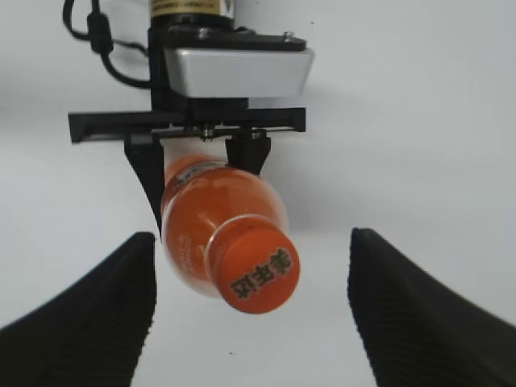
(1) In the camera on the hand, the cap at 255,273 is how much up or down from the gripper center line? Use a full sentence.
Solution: The up/down move of the end effector in its own frame that lines it up with the cap at 255,273 is 0.3 in down.
